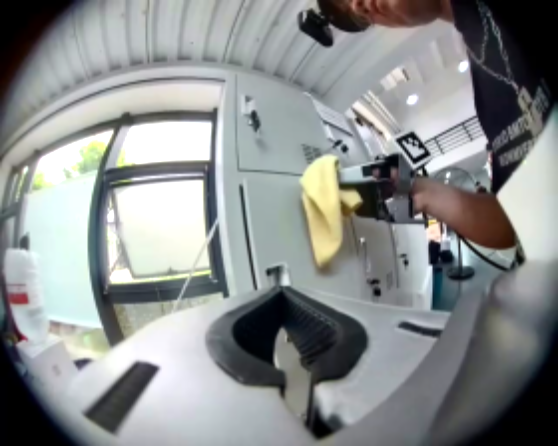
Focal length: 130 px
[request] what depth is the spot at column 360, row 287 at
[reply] About 0.311 m
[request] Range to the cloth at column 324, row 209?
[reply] About 0.201 m
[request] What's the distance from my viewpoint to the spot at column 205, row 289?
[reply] About 0.691 m
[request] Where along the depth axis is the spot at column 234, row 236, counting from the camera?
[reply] About 0.206 m
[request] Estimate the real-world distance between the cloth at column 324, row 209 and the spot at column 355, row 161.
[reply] About 0.396 m
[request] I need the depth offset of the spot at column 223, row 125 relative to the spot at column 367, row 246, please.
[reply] About -0.118 m
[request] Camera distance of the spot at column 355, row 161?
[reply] About 0.447 m
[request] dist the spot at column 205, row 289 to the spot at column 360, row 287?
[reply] About 0.815 m
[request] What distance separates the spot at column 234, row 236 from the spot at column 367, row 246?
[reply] About 0.379 m
